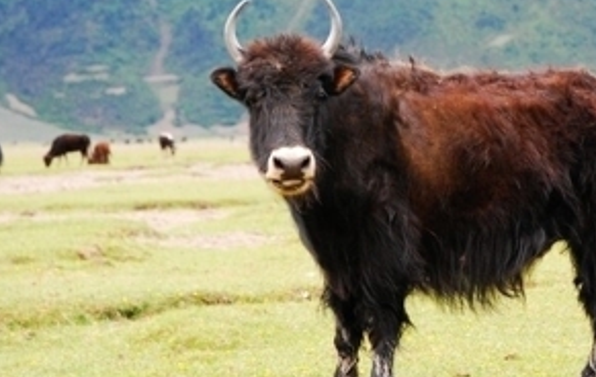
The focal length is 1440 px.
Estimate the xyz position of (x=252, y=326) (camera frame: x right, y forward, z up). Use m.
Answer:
(-0.53, 17.04, -1.62)

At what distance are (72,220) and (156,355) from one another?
17.5m

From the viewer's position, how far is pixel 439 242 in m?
11.8

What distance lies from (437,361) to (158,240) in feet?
53.9

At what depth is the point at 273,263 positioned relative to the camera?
80.7 ft

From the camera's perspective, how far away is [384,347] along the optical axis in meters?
11.4

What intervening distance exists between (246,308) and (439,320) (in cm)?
257

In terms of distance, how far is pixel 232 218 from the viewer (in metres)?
34.7

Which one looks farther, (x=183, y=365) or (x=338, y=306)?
(x=183, y=365)

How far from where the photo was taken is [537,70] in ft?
41.7

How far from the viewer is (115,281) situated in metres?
22.0

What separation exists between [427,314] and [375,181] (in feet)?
23.5

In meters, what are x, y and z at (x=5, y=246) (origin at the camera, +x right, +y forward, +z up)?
(-5.43, 27.15, -1.08)

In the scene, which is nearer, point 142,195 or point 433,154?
point 433,154

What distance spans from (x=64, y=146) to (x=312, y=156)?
196ft

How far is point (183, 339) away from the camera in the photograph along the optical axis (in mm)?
16124

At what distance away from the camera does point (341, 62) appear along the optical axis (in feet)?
38.1

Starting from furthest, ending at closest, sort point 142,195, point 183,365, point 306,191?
point 142,195, point 183,365, point 306,191

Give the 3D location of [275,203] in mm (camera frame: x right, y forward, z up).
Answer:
(-579, 37413, -396)

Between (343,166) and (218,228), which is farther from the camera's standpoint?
(218,228)

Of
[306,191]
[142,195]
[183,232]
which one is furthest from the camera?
[142,195]

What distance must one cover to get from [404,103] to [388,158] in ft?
1.87

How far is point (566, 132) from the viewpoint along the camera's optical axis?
12149mm
